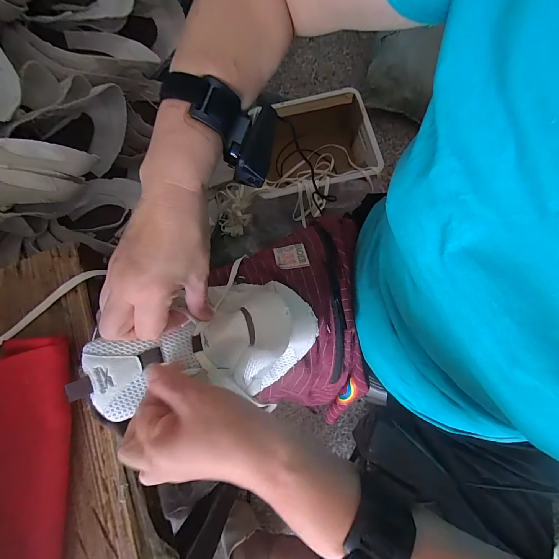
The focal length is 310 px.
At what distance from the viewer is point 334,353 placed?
0.353 meters

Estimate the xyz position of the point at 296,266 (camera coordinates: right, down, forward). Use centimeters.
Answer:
(2.1, -1.6, 37.2)

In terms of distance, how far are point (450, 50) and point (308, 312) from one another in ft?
0.749

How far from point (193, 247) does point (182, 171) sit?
0.188 ft

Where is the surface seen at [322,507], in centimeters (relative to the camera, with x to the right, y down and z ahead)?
(2.6, 13.8, 18.7)

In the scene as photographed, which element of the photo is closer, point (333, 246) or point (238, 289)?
point (238, 289)

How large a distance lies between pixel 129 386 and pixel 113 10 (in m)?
0.726

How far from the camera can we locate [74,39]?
1.919ft

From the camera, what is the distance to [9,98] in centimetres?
42.8

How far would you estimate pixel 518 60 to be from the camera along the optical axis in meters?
0.158

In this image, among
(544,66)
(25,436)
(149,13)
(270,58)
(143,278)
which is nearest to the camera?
(544,66)

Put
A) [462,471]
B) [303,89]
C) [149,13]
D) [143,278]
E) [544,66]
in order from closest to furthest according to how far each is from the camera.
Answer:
1. [544,66]
2. [143,278]
3. [462,471]
4. [149,13]
5. [303,89]

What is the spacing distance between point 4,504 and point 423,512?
37.0 centimetres

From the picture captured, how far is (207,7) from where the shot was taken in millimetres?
234

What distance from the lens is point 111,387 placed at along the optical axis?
0.876 feet

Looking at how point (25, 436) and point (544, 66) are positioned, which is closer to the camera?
point (544, 66)

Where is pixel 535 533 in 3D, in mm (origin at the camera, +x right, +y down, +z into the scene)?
(297, 296, 358)

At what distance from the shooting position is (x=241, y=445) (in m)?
0.196

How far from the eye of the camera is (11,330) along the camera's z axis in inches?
12.99

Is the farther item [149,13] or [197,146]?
[149,13]

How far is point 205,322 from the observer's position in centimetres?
29.8

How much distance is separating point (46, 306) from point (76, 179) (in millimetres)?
170

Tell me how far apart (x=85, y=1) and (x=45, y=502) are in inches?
31.51
